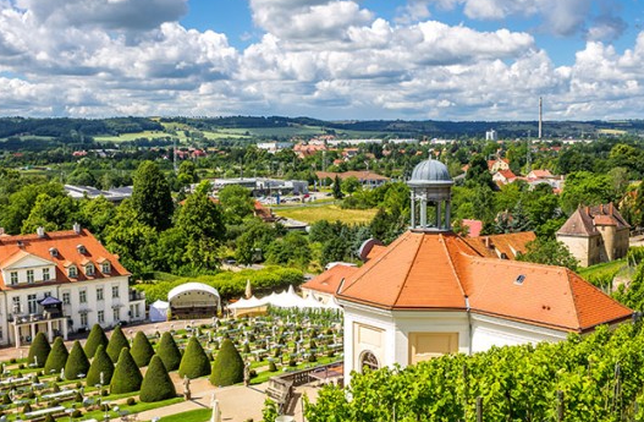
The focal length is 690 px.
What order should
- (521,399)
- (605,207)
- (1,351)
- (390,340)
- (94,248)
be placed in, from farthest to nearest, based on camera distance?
1. (605,207)
2. (94,248)
3. (1,351)
4. (390,340)
5. (521,399)

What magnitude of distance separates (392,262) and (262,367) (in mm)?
15389

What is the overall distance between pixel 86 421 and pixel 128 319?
24.0 metres

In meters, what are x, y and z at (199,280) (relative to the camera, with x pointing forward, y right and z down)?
(59.41, -10.59, 6.05)

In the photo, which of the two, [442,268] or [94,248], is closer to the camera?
[442,268]

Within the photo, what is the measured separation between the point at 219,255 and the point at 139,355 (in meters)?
35.5

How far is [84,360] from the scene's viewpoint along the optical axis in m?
37.5

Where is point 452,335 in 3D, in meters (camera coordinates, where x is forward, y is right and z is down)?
(26.04, 4.90, 4.69)

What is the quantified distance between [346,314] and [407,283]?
309cm

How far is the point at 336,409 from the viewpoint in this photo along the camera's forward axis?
1762 cm

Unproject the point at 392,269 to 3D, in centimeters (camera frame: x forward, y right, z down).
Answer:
(2714, 277, 231)

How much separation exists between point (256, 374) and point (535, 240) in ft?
127

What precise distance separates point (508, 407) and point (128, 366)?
75.6 ft

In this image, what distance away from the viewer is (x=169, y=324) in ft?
171

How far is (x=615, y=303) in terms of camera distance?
2548 centimetres

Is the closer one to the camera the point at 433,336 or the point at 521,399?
the point at 521,399

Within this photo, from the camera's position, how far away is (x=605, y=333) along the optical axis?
22.1 meters

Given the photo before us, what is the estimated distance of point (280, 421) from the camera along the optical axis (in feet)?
46.1

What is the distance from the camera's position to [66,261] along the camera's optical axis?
51.1 metres

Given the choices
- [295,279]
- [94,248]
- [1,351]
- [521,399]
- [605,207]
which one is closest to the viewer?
[521,399]

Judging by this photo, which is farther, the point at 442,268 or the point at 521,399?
the point at 442,268

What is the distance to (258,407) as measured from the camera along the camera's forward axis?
1251 inches

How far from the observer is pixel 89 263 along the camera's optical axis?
50983 millimetres
